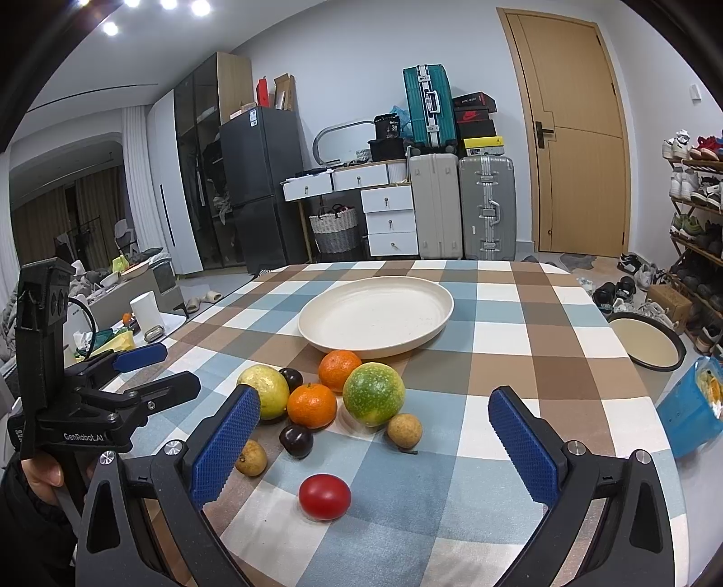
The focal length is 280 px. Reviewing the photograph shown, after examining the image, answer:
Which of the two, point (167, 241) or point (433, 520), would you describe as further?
point (167, 241)

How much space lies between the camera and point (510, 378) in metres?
0.243

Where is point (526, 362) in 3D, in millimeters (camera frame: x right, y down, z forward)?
(160, 53, 258)

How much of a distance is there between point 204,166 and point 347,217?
175.2 cm

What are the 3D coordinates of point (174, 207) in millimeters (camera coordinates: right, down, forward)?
(-2422, -1261, 2529)

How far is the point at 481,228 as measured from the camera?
165.0 centimetres

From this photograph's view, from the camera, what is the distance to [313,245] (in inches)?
91.76

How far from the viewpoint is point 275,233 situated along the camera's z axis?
2.144 metres

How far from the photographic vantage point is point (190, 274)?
2.996 m

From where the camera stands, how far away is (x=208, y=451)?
0.211 ft

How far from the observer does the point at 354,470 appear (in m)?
0.183

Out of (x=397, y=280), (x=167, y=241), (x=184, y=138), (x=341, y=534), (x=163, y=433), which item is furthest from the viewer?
(x=167, y=241)

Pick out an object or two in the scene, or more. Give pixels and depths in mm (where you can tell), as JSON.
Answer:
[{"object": "green-yellow round fruit", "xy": [373, 394], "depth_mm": 198}, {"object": "yellow-green guava", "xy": [265, 391]}, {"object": "red tomato", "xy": [324, 496], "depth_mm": 139}, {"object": "empty cream plate", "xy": [375, 312], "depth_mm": 401}, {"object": "floor", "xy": [690, 360]}, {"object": "dark plum", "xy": [296, 440], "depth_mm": 192}]

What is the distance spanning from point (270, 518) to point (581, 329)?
0.388 m

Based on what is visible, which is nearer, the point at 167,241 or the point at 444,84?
the point at 444,84

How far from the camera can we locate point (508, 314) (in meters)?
0.347

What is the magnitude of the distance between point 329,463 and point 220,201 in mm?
2888

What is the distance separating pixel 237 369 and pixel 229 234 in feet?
8.727
